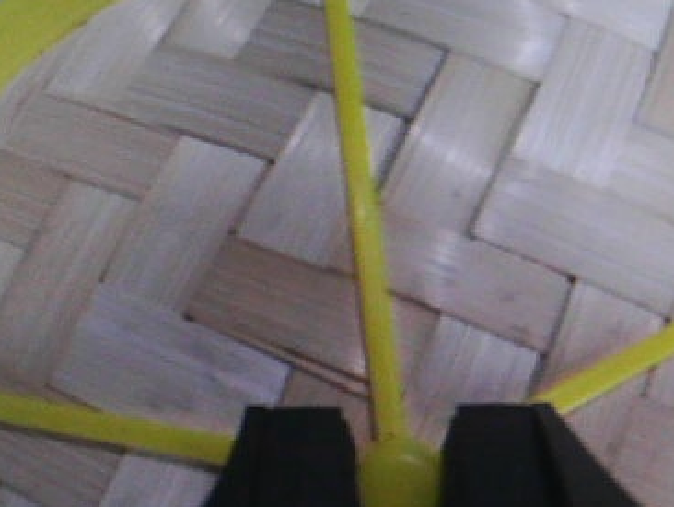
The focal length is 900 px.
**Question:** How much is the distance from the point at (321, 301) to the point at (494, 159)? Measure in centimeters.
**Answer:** It comes to 3.7 cm.

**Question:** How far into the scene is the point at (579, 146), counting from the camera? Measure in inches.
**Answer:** 5.9 in or so.

